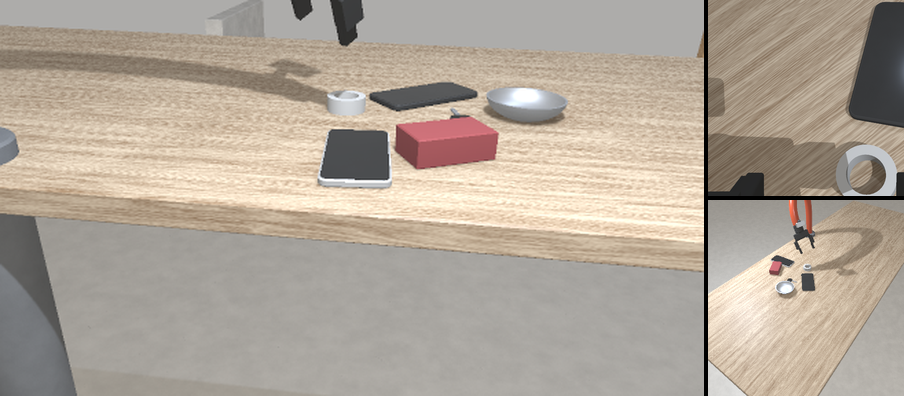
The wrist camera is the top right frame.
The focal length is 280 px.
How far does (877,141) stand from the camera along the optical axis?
25.1cm

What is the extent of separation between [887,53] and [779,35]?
0.455ft

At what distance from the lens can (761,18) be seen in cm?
37.0

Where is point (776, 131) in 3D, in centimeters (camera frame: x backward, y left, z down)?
(-28.6, 3.0, 3.4)

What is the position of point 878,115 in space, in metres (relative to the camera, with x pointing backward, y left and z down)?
(-0.253, -0.067, 0.016)

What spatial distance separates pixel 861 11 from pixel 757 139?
19.0 cm

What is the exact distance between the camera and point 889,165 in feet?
0.721

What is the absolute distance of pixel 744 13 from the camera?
38.5 centimetres

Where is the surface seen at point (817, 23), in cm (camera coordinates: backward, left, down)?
(-33.7, -1.4, -9.1)

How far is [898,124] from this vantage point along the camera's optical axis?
0.245 metres

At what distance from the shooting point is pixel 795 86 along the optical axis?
0.305 metres

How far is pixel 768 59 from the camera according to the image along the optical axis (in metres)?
0.334

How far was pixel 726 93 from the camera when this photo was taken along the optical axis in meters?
0.329

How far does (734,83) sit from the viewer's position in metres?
0.333
